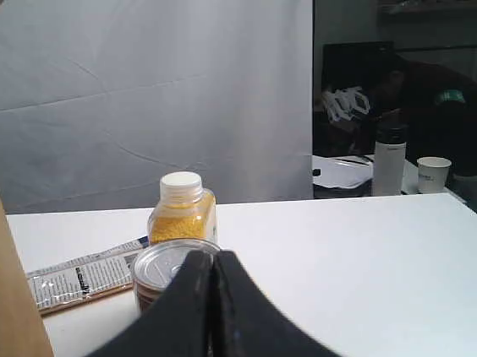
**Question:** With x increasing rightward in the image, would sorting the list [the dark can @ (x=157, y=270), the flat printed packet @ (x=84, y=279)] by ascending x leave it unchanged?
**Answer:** no

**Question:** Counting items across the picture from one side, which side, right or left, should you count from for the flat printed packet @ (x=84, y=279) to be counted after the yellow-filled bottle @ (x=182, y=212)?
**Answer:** right

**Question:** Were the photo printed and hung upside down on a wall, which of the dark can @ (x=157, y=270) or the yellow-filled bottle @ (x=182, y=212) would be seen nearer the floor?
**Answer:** the yellow-filled bottle

